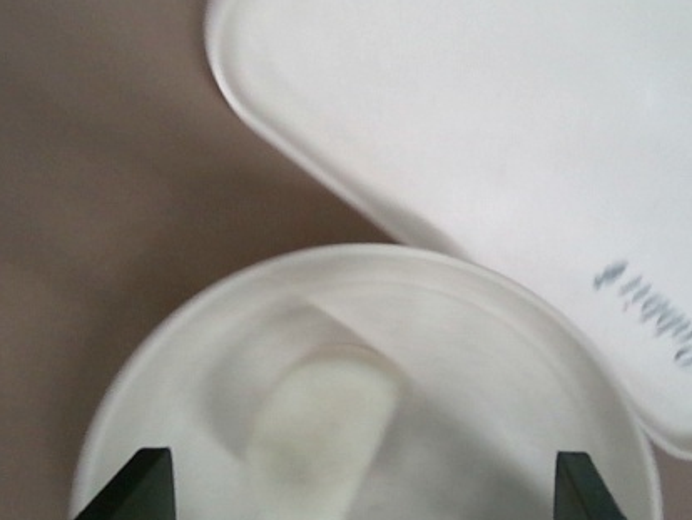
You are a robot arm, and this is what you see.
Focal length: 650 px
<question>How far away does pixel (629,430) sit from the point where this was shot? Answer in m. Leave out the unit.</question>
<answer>0.227</answer>
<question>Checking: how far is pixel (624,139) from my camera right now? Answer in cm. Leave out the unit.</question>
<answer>25.3</answer>
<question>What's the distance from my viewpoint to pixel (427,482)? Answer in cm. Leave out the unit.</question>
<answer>26.2</answer>
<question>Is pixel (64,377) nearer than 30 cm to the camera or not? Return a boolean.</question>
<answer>true</answer>
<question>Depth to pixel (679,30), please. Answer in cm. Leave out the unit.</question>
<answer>24.3</answer>
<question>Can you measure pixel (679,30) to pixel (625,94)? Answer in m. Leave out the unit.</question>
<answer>0.033</answer>
